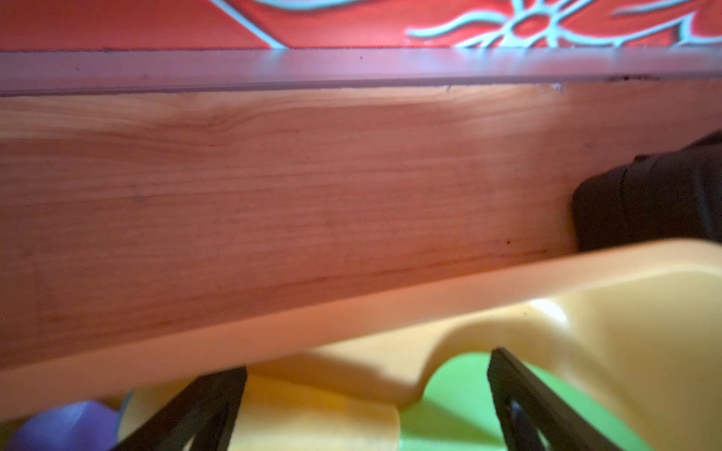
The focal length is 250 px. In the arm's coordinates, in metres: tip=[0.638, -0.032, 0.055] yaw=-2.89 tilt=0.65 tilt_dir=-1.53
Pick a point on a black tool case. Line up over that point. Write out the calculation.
Black tool case: pixel (658, 198)
Where the gripper would land: (358, 344)
Offset right in the image ≈ 0.121 m
Offset up in the image ≈ 0.058 m
Image right, in the arm's axes = (cos(yaw), sin(yaw)) = (cos(-2.89), sin(-2.89)) = (-0.969, -0.249)
Image up, in the arm's axes = (-sin(yaw), cos(yaw)) = (0.249, -0.969)
Move = offset right × image right + offset up × image up = 0.121 × (-0.969, -0.249) + 0.058 × (0.249, -0.969) = (-0.103, -0.086) m
Target = tip + move = (0.638, -0.032) + (-0.103, -0.086) = (0.535, -0.118) m
Distance to move = √((-0.103)² + (-0.086)²) = 0.134 m
Lined up already (within 0.02 m)? 0.134 ≥ 0.02, so no
